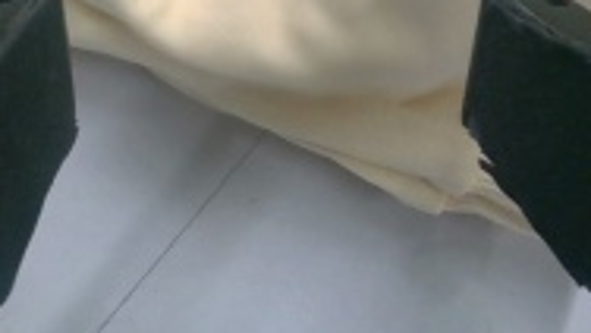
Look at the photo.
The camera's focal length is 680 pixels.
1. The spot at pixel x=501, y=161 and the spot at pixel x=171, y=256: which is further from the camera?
spot at pixel x=171, y=256
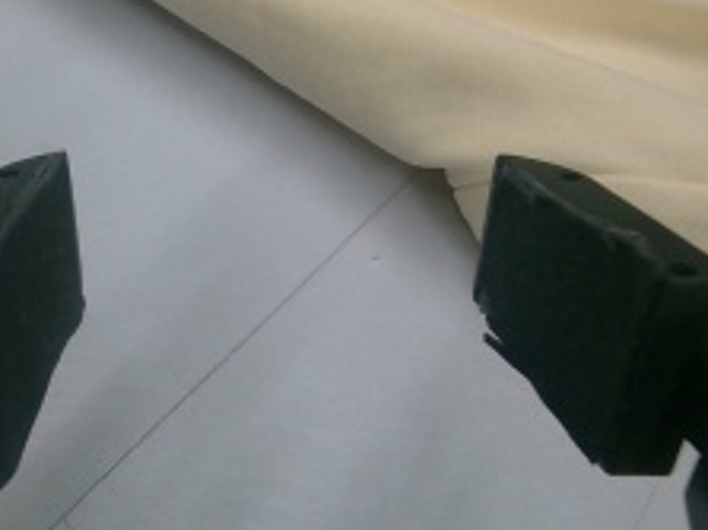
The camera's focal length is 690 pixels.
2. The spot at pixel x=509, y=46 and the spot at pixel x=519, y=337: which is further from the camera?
spot at pixel x=509, y=46
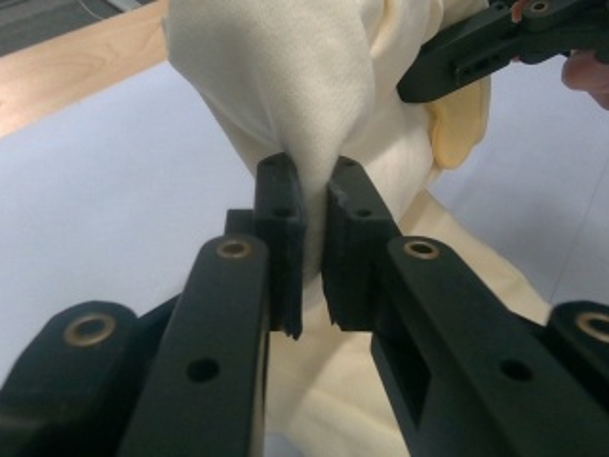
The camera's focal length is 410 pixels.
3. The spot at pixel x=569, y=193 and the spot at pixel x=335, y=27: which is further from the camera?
spot at pixel x=569, y=193
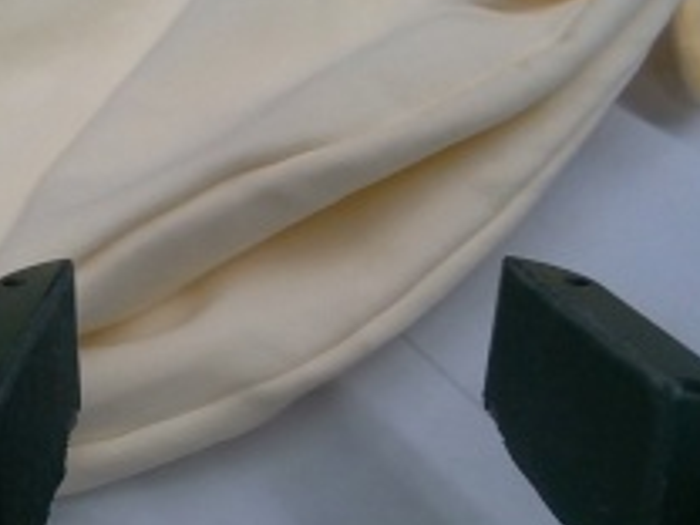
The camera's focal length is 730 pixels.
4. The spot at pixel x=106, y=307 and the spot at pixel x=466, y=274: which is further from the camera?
spot at pixel x=466, y=274
